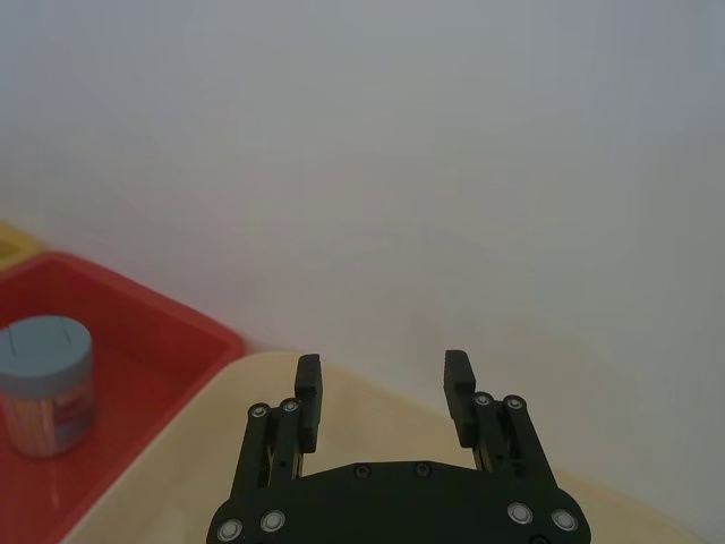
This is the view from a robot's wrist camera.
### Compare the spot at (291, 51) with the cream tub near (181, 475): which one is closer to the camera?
The spot at (291, 51)

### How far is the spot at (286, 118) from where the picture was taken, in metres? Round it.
0.23 metres

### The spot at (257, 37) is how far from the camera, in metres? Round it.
0.22 metres

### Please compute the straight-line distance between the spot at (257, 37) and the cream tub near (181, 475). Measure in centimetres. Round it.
25 centimetres

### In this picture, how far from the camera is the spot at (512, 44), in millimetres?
177 millimetres

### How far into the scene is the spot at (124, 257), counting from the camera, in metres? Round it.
0.34 metres

